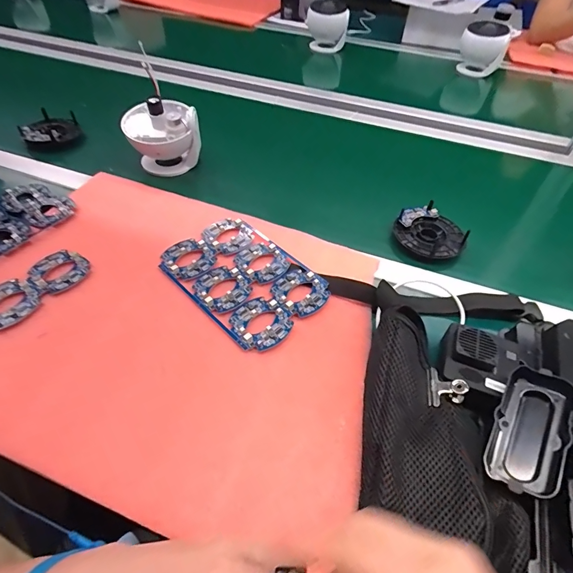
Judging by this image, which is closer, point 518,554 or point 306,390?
point 518,554

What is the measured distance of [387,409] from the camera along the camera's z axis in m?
0.315

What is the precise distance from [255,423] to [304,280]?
185 millimetres

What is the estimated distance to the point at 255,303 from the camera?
0.435 m

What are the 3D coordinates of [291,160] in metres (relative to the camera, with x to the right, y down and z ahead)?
(0.014, -0.388, 1.116)

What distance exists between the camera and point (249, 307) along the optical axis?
431 millimetres

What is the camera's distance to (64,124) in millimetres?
693

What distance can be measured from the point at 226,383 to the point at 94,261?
0.801 feet

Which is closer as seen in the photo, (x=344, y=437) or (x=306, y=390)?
(x=344, y=437)

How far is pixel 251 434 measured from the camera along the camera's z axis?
35.0cm

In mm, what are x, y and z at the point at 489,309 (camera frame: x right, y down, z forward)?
(248, 28, 445)

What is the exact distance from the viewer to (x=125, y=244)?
0.487 metres

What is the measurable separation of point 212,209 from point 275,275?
0.505 ft

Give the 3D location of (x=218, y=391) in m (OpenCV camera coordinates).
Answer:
(-0.071, 0.109, 0.377)

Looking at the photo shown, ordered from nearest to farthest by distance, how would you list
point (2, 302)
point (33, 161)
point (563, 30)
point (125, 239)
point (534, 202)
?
point (2, 302)
point (125, 239)
point (33, 161)
point (534, 202)
point (563, 30)

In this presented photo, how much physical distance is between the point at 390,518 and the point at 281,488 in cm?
15.2

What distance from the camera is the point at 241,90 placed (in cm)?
89.9

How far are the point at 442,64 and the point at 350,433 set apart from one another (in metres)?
1.312

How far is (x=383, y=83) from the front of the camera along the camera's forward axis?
4.064ft

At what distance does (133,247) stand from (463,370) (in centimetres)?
42.4

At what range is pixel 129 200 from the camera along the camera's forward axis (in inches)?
21.03

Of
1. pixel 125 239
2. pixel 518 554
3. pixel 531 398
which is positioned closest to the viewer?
pixel 518 554
